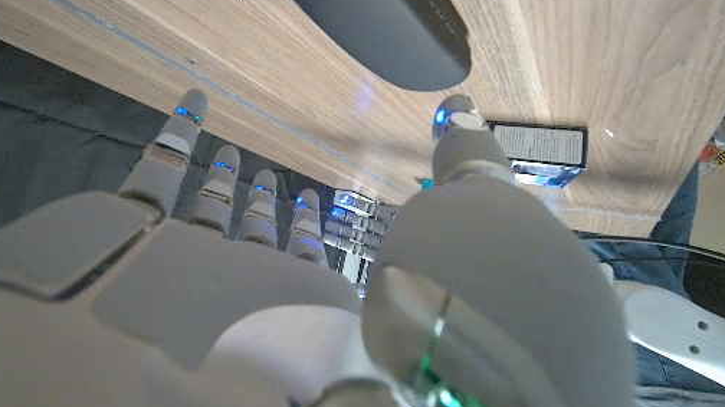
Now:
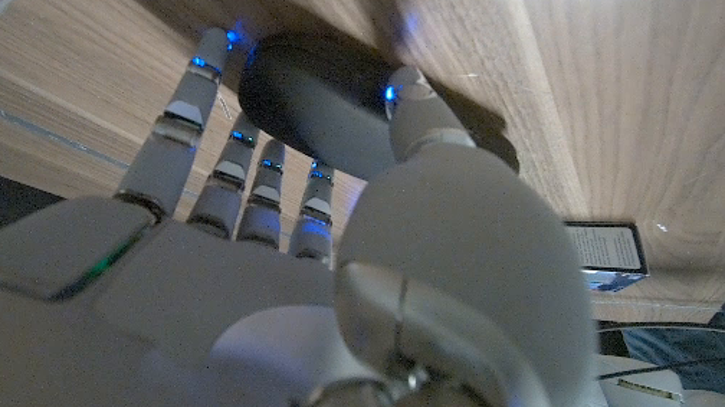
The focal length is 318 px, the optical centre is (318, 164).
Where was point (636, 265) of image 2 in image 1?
[578, 161]
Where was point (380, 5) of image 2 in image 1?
out of view
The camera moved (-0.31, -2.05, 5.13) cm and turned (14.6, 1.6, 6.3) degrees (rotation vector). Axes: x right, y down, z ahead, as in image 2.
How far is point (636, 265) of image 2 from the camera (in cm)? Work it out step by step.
Same point in image 1: (578, 161)
Lens distortion: small, but non-square pixels can throw off triangulation
Depth ≈ 21.9 cm
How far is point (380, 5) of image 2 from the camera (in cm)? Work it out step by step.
Same point in image 1: out of view, so can't triangulate
Depth ≈ 10.5 cm
